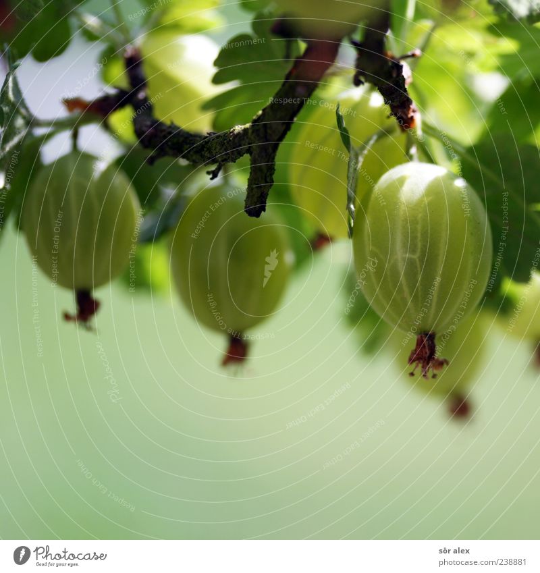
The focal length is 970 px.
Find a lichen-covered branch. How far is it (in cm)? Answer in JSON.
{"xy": [234, 138], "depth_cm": 10.8}
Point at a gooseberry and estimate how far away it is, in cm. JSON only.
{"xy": [424, 253], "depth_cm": 10.1}
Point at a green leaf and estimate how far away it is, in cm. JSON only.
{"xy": [250, 73], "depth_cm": 12.7}
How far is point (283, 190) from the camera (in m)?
0.140
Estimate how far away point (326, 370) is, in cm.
14.3
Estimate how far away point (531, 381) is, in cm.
14.2
